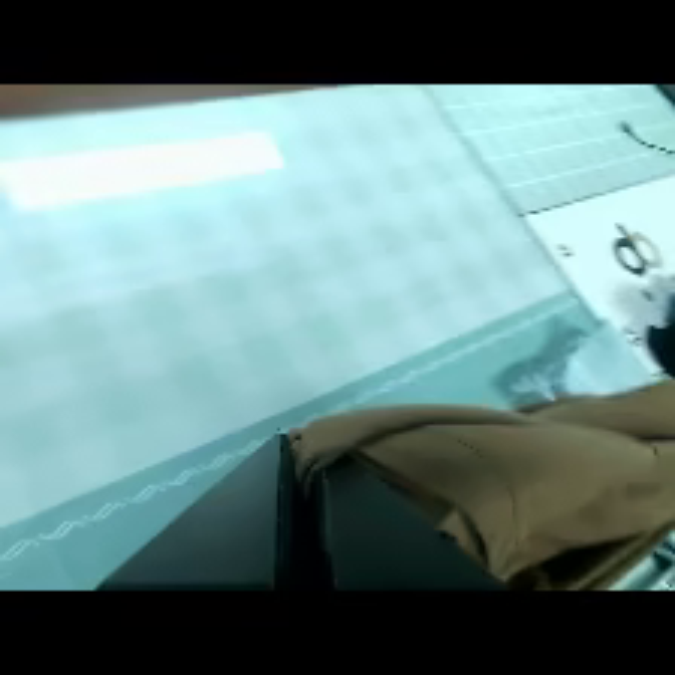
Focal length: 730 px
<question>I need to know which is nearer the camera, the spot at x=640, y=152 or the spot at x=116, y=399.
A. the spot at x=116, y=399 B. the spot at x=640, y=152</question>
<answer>A</answer>
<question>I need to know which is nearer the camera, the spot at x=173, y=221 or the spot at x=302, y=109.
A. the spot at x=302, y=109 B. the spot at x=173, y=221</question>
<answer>B</answer>
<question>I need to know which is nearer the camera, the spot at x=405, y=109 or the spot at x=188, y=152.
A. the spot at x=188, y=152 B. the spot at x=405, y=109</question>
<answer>A</answer>
